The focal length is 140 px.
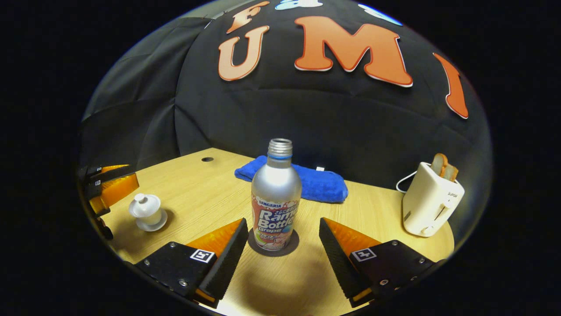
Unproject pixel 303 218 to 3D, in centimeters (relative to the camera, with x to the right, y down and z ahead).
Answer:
(4.3, 13.1, 25.8)

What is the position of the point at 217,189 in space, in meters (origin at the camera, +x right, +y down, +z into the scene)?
(-0.161, 0.079, 0.319)

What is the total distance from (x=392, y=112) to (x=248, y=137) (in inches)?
19.27

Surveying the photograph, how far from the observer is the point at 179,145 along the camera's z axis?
24.35 inches

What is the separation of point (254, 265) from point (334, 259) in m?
0.130

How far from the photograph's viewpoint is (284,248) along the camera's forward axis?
18.2 centimetres

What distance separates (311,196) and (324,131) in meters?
0.208

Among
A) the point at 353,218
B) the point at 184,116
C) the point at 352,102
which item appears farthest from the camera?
the point at 184,116

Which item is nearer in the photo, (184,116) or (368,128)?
(368,128)

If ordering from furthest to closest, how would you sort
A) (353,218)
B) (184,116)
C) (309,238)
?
1. (184,116)
2. (353,218)
3. (309,238)

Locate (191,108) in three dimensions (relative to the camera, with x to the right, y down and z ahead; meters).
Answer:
(-0.445, -0.295, 0.540)

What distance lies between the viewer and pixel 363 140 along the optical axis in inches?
13.18

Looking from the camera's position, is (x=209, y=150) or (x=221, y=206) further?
(x=209, y=150)

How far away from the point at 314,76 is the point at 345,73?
0.087 meters

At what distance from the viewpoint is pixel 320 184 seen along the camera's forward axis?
338 millimetres

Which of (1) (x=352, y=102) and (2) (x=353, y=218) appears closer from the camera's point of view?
(2) (x=353, y=218)

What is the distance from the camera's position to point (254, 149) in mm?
532

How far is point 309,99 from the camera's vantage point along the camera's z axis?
35.3cm

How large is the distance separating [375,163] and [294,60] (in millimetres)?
417

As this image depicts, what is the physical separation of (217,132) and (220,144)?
66 mm

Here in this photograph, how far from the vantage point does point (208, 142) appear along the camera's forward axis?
0.621m

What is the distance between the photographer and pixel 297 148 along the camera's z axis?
446 millimetres

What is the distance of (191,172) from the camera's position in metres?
0.390
